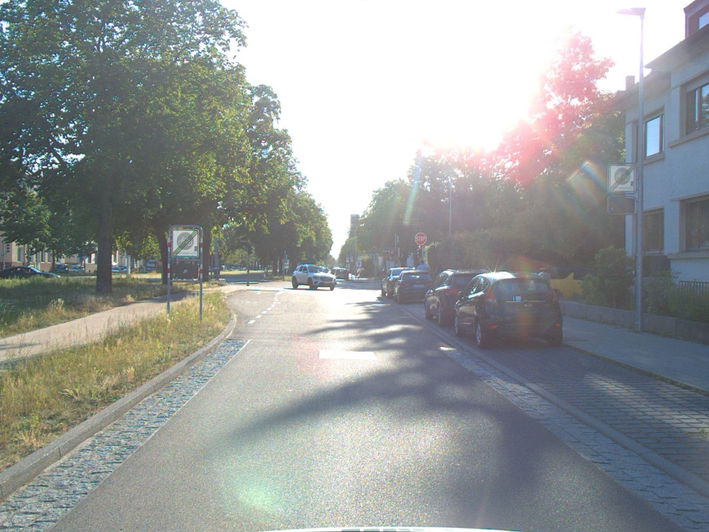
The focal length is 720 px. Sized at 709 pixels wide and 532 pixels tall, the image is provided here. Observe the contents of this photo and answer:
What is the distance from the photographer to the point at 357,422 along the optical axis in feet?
24.2

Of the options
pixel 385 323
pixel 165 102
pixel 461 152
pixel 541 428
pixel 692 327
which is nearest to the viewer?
pixel 541 428

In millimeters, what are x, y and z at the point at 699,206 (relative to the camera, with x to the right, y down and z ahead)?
(9182, -1508, 18952)

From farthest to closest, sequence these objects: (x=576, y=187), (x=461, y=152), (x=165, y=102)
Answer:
(x=461, y=152)
(x=576, y=187)
(x=165, y=102)

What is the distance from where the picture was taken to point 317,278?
163 ft

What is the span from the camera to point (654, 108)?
74.9 ft

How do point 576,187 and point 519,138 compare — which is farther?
point 519,138

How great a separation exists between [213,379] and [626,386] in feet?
18.6

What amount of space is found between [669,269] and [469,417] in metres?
12.4

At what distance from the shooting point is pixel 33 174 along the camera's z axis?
81.5 feet

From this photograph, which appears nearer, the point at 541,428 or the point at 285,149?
the point at 541,428

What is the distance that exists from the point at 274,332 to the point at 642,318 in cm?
860

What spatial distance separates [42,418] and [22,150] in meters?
21.9

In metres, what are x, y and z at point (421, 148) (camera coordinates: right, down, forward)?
(4.85, -8.15, 51.91)

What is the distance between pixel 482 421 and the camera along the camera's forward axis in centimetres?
751

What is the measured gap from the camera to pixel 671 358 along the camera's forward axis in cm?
1183

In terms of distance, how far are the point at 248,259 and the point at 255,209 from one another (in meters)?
8.64

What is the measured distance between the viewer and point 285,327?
18594 mm

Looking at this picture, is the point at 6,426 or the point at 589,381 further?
the point at 589,381

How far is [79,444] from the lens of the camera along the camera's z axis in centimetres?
617

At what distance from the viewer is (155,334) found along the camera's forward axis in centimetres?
1384

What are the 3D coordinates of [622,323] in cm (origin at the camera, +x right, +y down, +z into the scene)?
(669, 137, 1777)

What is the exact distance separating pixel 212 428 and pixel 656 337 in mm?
11319
